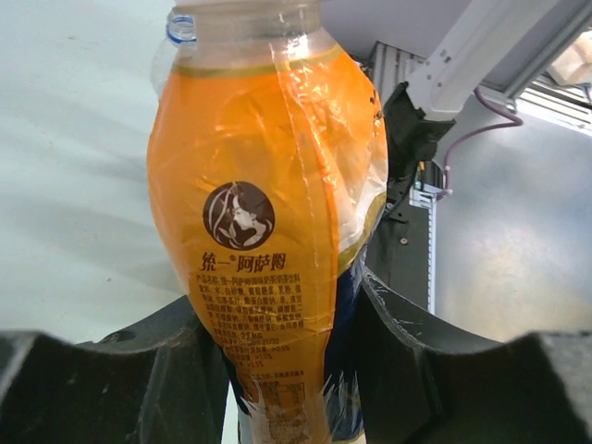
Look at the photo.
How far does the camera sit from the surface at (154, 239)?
approximately 17.9 inches
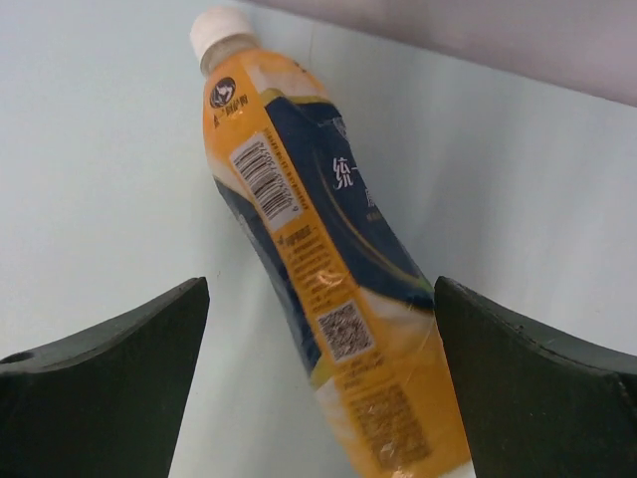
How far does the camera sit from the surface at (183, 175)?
approximately 8.7 inches
